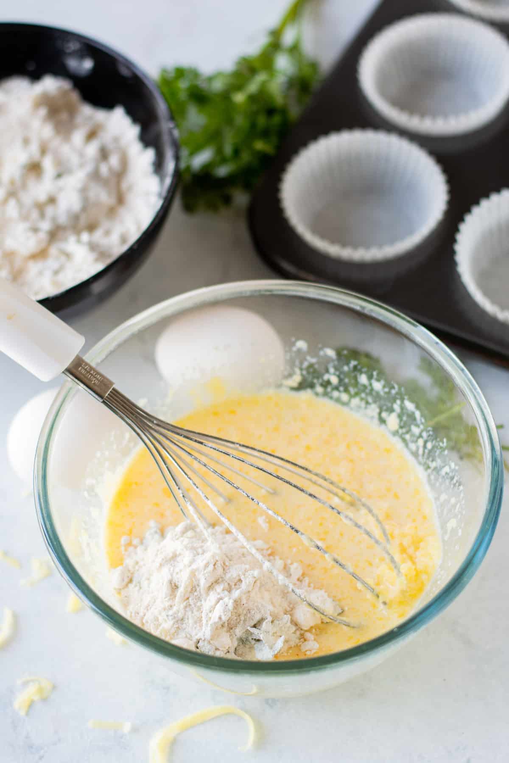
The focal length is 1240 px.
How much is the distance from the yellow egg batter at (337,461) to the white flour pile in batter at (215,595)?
Measured in 3D, the distance from the yellow egg batter at (337,461) to the white flour pile in batter at (215,595) is 9.0 centimetres.
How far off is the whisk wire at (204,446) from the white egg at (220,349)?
Taking depth into account, the white egg at (220,349) and the whisk wire at (204,446) are 5.6 centimetres apart.
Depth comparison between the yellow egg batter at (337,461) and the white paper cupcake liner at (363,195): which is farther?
Of the two, the yellow egg batter at (337,461) and the white paper cupcake liner at (363,195), the farther is the white paper cupcake liner.
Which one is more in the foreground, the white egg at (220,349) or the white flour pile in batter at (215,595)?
Of the white egg at (220,349) and the white flour pile in batter at (215,595), the shallower in depth is the white flour pile in batter.
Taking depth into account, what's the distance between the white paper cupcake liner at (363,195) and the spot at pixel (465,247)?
The Euclidean distance from the white paper cupcake liner at (363,195) to the spot at pixel (465,247) measures 7.5 centimetres.
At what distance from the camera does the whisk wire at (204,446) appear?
The camera sees the whisk wire at (204,446) at a depth of 47.6 centimetres.
